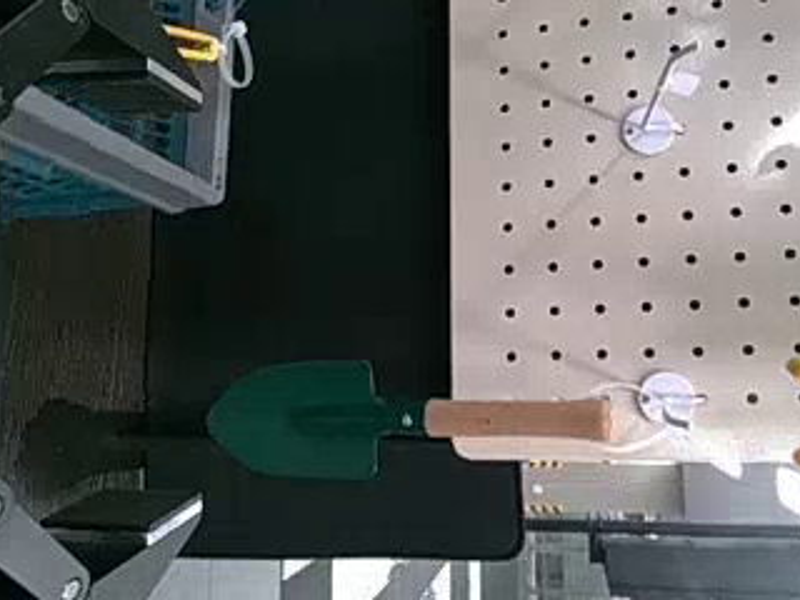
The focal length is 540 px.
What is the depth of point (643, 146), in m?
0.35
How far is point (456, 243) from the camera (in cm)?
37.2
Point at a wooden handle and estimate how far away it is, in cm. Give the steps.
Location: (458, 418)
Opposite edges: (426, 421), (611, 421)
Size in pixels = 611 − 426 = 185 px
Physical size ≈ 8.7 cm
Distance = focal length × physical size ÷ size in pixels = 540 × 8.7 ÷ 185 = 25.4 cm
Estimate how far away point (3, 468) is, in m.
0.33
